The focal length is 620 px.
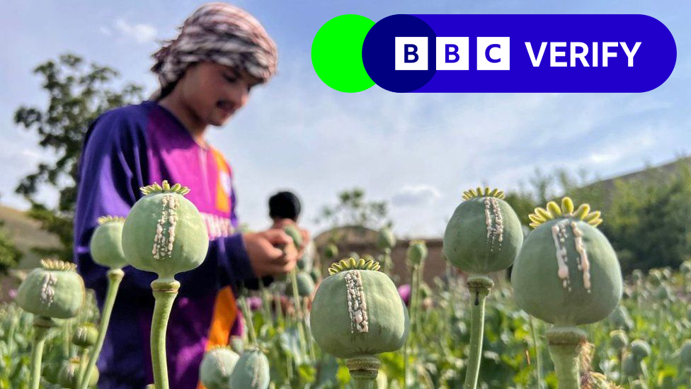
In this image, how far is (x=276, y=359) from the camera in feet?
5.28

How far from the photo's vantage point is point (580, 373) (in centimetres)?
32

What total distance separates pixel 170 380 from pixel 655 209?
20.4m

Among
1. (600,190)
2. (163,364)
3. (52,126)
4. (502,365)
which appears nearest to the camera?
(163,364)

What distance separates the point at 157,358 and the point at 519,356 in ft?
5.71

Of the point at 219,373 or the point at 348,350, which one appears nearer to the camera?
the point at 348,350

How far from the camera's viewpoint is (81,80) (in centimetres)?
1600

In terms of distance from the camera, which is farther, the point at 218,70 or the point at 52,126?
the point at 52,126

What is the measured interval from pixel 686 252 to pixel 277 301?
59.0 ft

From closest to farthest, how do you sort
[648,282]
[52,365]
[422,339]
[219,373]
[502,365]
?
1. [219,373]
2. [52,365]
3. [502,365]
4. [422,339]
5. [648,282]

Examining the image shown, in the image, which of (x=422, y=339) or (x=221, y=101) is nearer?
(x=221, y=101)

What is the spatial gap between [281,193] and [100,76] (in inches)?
618

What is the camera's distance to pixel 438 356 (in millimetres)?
2270

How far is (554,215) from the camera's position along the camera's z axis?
1.02ft

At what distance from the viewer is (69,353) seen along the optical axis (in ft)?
5.32

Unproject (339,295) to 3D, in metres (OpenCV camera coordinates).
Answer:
(0.00, 0.06, 0.36)

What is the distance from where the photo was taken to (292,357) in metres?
1.68

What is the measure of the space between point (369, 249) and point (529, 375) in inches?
245

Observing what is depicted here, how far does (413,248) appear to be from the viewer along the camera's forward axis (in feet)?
3.97

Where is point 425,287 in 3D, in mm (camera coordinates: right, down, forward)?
(316, 368, 2441)

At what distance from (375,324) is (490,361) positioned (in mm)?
1798

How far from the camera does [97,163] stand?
1182mm

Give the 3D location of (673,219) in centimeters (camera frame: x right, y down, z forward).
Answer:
(978, 74, 1833)
